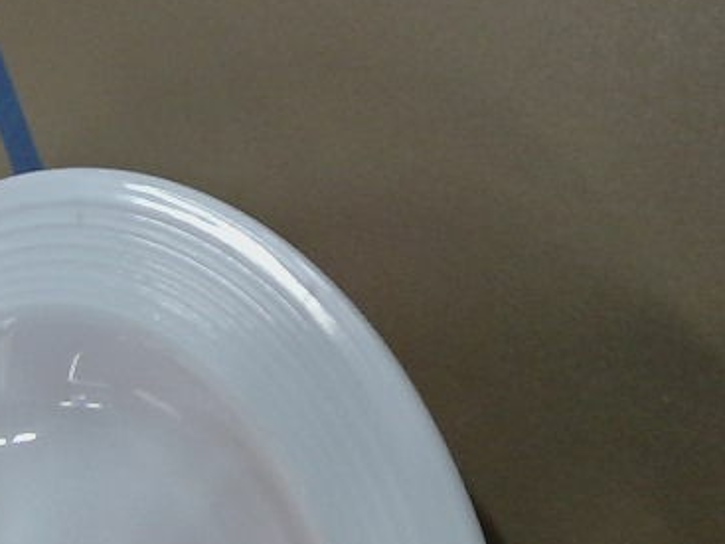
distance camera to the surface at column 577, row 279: 6.8 inches
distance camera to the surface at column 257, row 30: 8.9 inches
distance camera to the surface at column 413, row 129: 7.8 inches
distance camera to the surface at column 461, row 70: 7.7 inches
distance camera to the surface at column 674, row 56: 6.8 inches
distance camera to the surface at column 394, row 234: 7.7 inches
